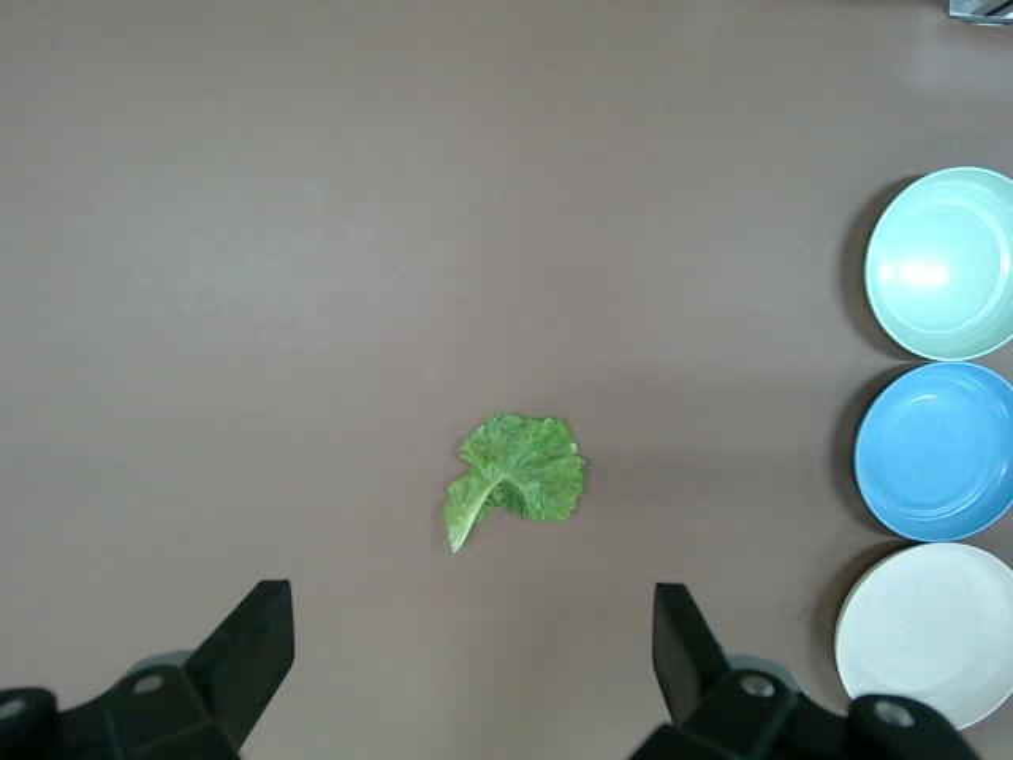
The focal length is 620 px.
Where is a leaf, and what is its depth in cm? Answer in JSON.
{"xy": [526, 471], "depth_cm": 64.3}
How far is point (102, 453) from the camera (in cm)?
63.6
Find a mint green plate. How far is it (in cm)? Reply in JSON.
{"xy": [937, 262], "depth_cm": 64.6}
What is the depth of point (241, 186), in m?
0.61
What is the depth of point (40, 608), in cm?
65.2
